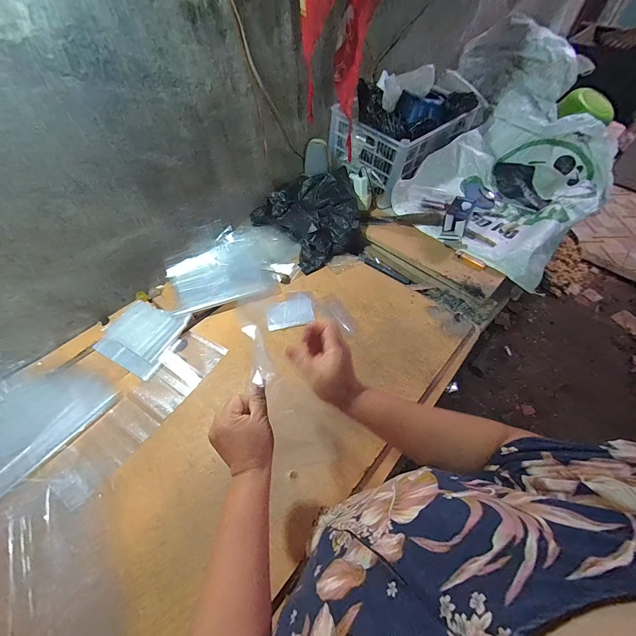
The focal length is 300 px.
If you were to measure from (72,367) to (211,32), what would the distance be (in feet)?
2.44

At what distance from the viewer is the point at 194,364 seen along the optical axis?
0.67 metres

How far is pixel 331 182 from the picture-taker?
86.4cm

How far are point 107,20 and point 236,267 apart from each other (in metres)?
0.50

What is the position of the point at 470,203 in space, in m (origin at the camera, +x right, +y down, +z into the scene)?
(0.427, -0.322, 0.839)

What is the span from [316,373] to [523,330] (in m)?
1.70

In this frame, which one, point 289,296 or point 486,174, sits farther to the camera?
point 486,174

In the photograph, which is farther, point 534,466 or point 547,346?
point 547,346

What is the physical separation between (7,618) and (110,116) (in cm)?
80.1

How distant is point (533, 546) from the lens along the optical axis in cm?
19.4

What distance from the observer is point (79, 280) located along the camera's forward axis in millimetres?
671

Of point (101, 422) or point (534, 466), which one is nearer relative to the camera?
point (534, 466)

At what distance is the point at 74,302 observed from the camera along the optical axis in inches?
27.08

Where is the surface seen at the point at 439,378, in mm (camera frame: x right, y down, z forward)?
(256, 128, 633)

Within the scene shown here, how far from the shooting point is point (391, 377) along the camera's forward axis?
634 mm

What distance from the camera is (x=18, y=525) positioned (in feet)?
1.61

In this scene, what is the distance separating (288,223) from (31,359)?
704mm

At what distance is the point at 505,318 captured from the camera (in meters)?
1.68

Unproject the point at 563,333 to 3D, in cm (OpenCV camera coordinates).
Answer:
(130.9, 8.4, 159.4)

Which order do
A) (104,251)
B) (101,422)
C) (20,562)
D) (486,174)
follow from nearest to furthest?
(20,562), (101,422), (104,251), (486,174)

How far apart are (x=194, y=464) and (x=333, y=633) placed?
414mm

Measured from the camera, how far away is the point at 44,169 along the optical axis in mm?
518

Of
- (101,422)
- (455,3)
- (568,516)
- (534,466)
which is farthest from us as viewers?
(455,3)
